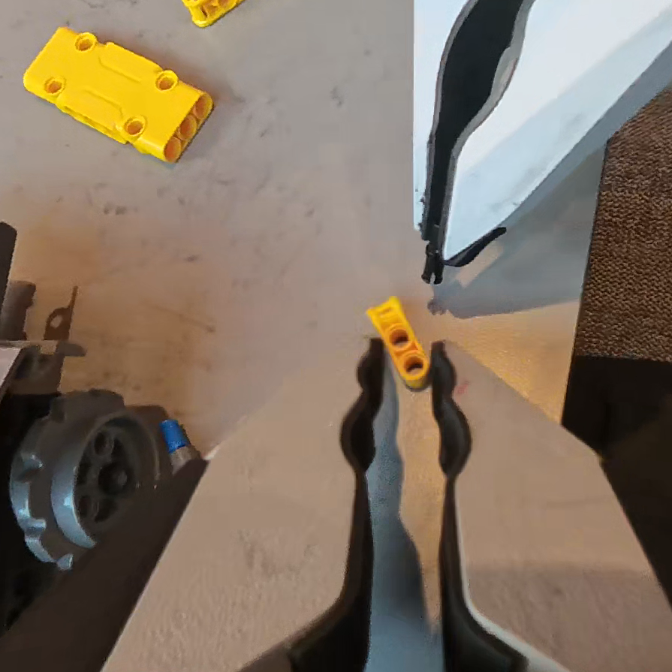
[request] which is deeper the surface at (85, 143) or the surface at (339, 513)
[reply] surface at (85, 143)
[request] Find the distance between the surface at (611, 571) and the camera. Report lengths in m. Digits only.
[reply] 0.070
[request] Which one's nearer, the surface at (667, 392) or the surface at (256, 236)?
[reply] surface at (256, 236)
[request] Find the depth of the surface at (493, 3). Report lengths in m. Digits only.
[reply] 0.115
[request] please estimate depth for the surface at (264, 272)
Report lengths in m. Digits only.
[reply] 0.174
